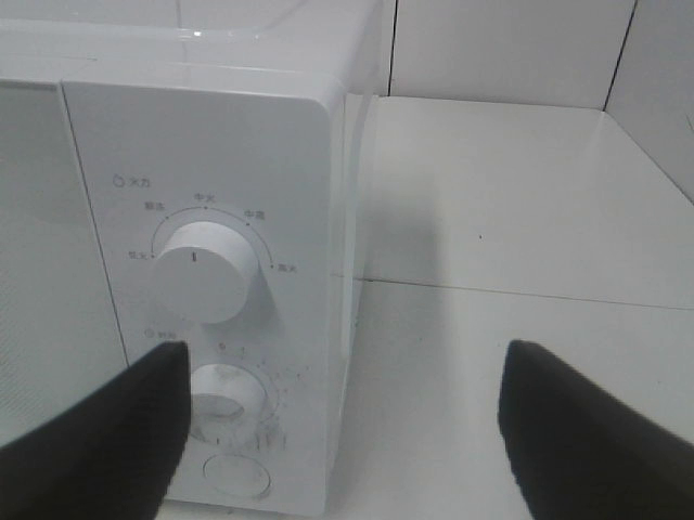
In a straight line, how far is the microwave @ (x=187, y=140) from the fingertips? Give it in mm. 114 mm
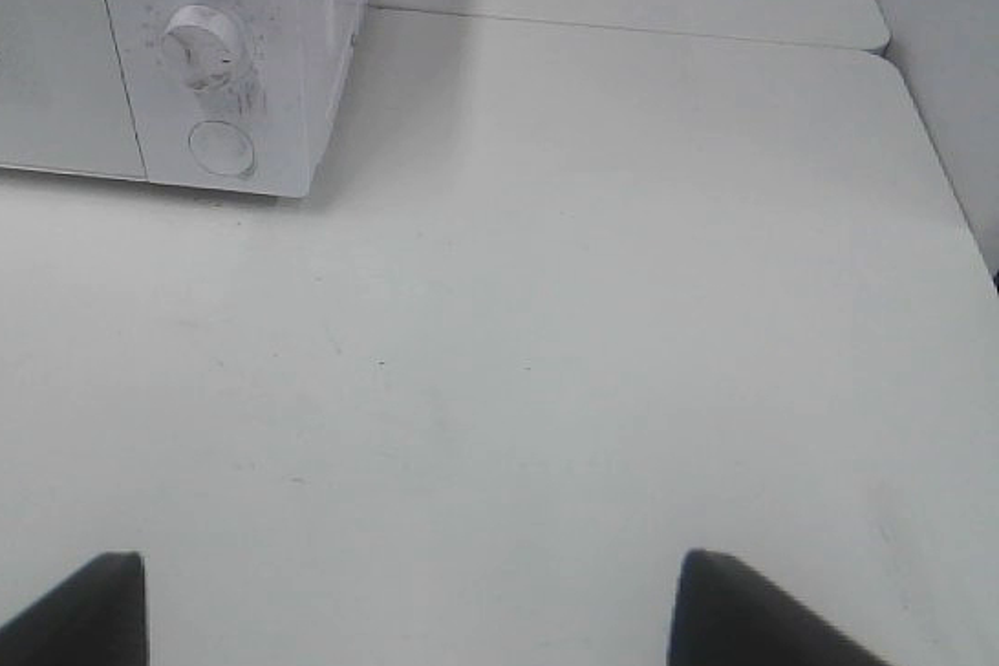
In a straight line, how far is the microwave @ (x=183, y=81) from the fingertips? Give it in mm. 389 mm
